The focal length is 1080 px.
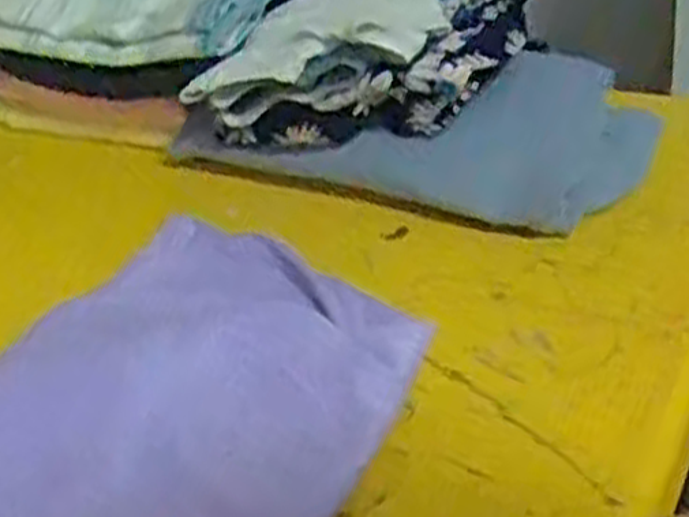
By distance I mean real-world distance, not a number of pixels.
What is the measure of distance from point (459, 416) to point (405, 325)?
0.203ft

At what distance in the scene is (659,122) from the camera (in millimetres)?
609

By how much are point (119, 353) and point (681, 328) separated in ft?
0.871

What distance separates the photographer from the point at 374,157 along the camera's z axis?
1.955ft

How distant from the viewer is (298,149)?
0.611 meters

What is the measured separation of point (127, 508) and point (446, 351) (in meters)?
0.170

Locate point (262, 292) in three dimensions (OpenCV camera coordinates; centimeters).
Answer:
(-4.1, 1.7, 54.7)

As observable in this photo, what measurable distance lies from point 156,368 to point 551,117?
25.2 cm

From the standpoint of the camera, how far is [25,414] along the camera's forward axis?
472 millimetres

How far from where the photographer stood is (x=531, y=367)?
0.498 metres

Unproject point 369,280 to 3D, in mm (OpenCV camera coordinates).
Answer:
(13, 11, 555)

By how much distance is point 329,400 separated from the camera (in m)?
0.480

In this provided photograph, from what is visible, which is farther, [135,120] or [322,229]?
[135,120]

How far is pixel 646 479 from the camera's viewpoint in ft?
1.446

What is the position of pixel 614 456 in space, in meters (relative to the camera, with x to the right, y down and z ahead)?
(0.112, 0.082, 0.451)

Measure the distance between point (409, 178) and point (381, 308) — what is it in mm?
96

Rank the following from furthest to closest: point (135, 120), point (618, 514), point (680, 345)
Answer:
point (135, 120) > point (680, 345) > point (618, 514)

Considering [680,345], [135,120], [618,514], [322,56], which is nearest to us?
[618,514]

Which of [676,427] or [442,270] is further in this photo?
[442,270]

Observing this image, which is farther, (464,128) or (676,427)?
(464,128)

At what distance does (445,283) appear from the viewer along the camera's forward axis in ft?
1.809

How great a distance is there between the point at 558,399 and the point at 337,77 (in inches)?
7.94

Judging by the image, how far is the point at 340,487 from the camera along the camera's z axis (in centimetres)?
45.2
